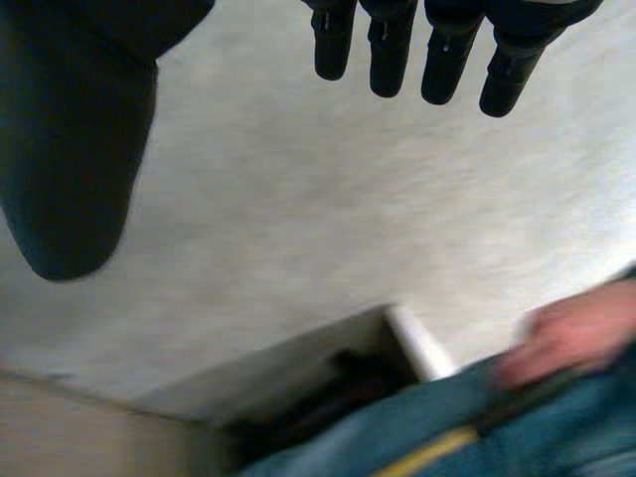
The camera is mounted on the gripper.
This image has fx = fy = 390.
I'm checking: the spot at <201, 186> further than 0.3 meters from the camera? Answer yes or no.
Yes.
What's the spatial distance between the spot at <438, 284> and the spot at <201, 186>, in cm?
approx 74.4 centimeters
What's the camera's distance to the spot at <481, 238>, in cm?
Roughly 105.6 centimeters from the viewpoint.
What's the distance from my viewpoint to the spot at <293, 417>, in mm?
Looks like 1391 millimeters.
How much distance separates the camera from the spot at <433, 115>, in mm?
Estimated at 765 millimeters.
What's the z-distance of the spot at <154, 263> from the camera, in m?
0.819 meters or so.
